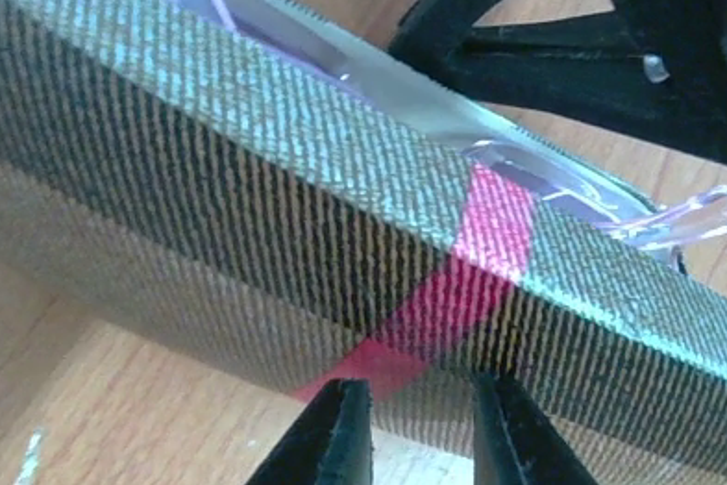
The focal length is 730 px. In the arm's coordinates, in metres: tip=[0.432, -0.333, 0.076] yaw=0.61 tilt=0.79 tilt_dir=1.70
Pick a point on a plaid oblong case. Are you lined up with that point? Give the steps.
Plaid oblong case: at (124, 147)
Where the gripper would land if lowered straight down: (422, 422)
Error right in the image ≈ -0.040 m
Error up in the image ≈ 0.029 m
Image right, in the arm's axes = (cos(yaw), sin(yaw)) = (cos(0.61), sin(0.61)) = (0.820, 0.573)
Image up, in the arm's axes = (-sin(yaw), cos(yaw)) = (-0.573, 0.820)
Move = error right × image right + error up × image up = -0.040 × (0.820, 0.573) + 0.029 × (-0.573, 0.820) = (-0.049, 0.001) m
New position = tip + move = (0.432, -0.333) + (-0.049, 0.001) = (0.383, -0.332) m
Length of the move = √((-0.049)² + 0.001²) = 0.049 m
Lined up (within 0.02 m)? 0.049 ≥ 0.02, so no
